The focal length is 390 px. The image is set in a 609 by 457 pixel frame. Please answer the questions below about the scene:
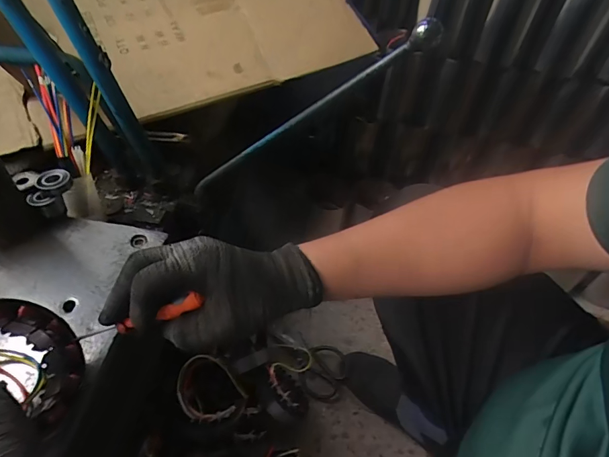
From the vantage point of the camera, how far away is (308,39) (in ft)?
2.827

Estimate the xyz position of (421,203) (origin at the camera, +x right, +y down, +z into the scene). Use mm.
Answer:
(118, -25, 399)

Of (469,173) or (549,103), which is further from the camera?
(469,173)

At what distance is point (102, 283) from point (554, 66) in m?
0.963

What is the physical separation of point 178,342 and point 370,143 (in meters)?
0.860

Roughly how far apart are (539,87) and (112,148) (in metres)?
0.895

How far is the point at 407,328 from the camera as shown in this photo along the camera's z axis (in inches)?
21.14

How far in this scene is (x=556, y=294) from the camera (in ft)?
1.474

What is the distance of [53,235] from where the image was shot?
1.550ft

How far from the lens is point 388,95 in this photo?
0.882m

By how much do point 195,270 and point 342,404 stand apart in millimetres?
624

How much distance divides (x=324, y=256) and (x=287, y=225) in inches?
29.51

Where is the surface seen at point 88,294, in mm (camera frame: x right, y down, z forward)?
(-234, 71, 423)

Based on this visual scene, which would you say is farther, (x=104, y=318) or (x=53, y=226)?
(x=53, y=226)

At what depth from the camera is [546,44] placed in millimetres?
823

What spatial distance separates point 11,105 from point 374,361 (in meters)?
0.818

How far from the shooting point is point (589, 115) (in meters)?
0.888

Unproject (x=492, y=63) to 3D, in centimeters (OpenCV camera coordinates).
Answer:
(40.9, -35.8, 86.0)

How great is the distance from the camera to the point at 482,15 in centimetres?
82.3

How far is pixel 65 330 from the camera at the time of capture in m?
0.344

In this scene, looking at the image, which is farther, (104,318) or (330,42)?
(330,42)

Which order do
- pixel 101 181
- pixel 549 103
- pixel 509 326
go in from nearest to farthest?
1. pixel 509 326
2. pixel 101 181
3. pixel 549 103

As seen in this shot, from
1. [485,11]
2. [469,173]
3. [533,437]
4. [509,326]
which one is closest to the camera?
[533,437]
